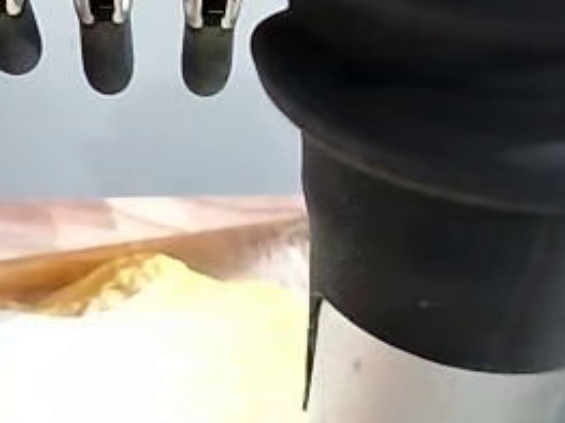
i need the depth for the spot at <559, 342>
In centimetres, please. Maybe 7.7 cm.
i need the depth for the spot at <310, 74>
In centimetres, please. Maybe 6.5 cm.
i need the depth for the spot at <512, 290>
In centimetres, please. Maybe 7.1 cm.
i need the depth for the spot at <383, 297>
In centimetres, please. Maybe 7.6 cm.
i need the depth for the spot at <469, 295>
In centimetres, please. Maybe 7.2 cm.
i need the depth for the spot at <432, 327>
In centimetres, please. Maybe 7.5 cm.
